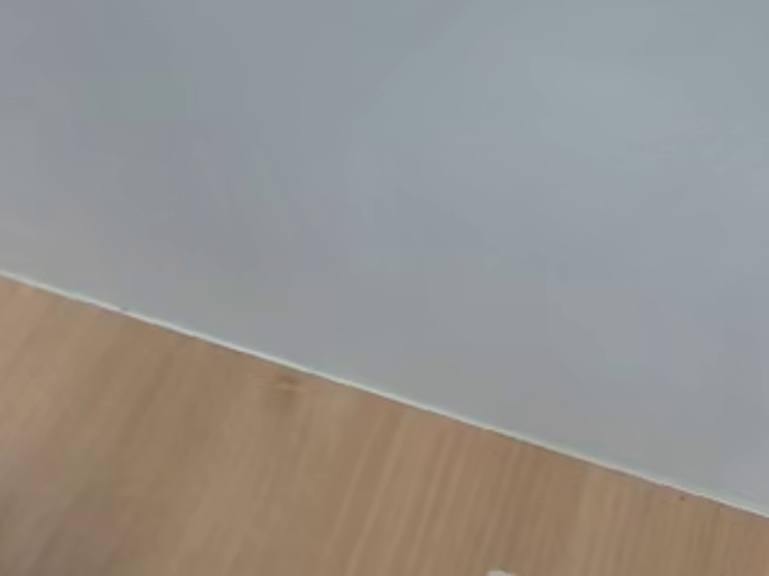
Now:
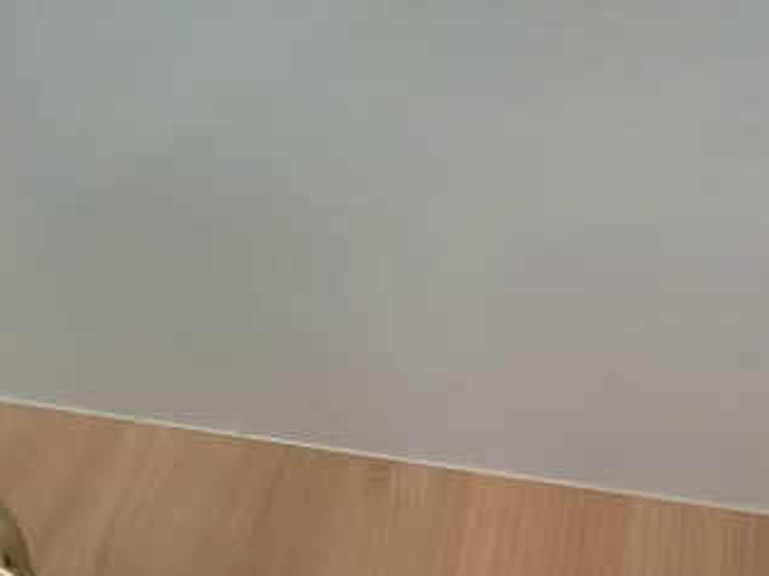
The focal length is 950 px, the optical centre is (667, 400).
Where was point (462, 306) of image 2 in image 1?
[412, 210]
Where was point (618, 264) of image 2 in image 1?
[627, 196]
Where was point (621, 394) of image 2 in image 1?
[598, 350]
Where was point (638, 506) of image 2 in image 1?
[594, 476]
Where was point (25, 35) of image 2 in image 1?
out of view
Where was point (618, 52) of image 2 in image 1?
out of view
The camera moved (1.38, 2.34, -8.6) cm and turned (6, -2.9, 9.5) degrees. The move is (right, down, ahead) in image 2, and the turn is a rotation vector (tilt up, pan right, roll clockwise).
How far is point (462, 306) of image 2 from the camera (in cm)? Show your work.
In image 1: (412, 210)
Lens distortion: small
Without the rotation = (412, 210) rotated by (-6, 2.9, -9.5) degrees = (447, 352)
Disparity in y = 352 - 306 = 46 px
Pixels from centre = 352 - 400 = -48 px
Depth = (focal length * move down - pixels from centre * move ahead) / disparity = (950 * 2.34 - (-48) * (-8.6)) / 46 = (2223 - 412.8) / 46 = 1810.2 / 46 = 39.4 cm
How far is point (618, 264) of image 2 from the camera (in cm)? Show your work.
In image 1: (627, 196)
Lens distortion: small
Without the rotation = (627, 196) rotated by (-6, 2.9, -9.5) degrees = (651, 303)
Disparity in y = 303 - 264 = 39 px
Pixels from centre = 303 - 400 = -97 px
Depth = (focal length * move down - pixels from centre * move ahead) / disparity = (950 * 2.34 - (-97) * (-8.6)) / 39 = (2223 - 834.2) / 39 = 1388.8 / 39 = 35.6 cm
